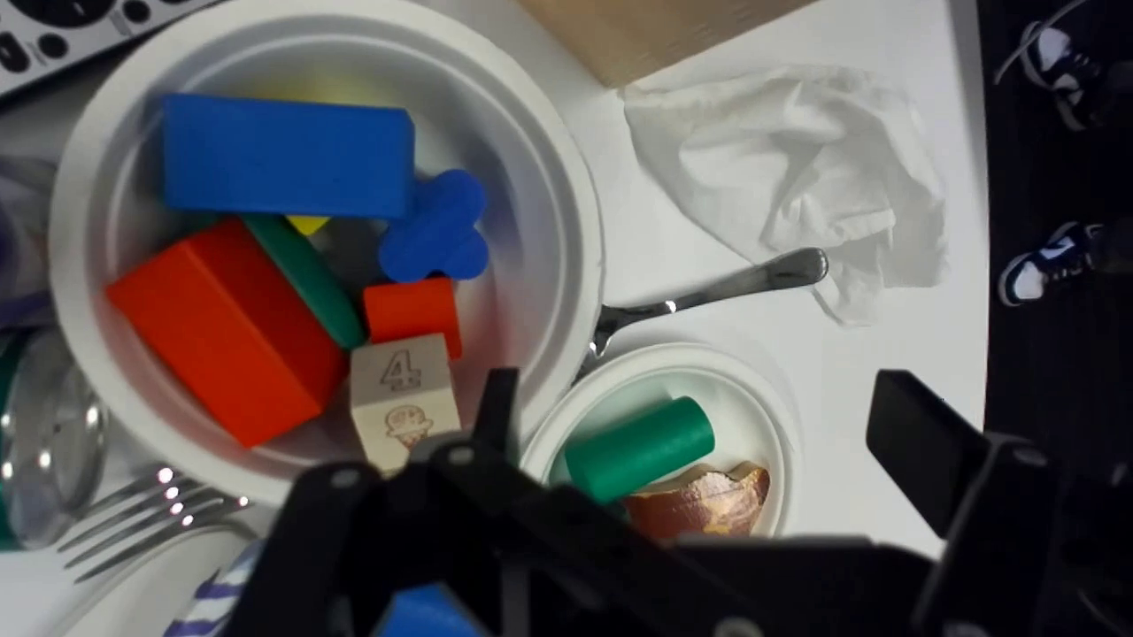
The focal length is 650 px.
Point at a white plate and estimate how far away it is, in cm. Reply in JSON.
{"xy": [698, 356], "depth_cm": 29.4}
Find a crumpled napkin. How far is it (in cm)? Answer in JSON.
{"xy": [796, 159], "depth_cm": 28.8}
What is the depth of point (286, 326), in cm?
19.3
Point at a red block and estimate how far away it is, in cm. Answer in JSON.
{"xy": [227, 326], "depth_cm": 18.0}
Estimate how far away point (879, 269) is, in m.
0.322
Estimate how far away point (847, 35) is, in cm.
31.5
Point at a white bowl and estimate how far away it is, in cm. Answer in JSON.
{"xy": [580, 239], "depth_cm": 21.8}
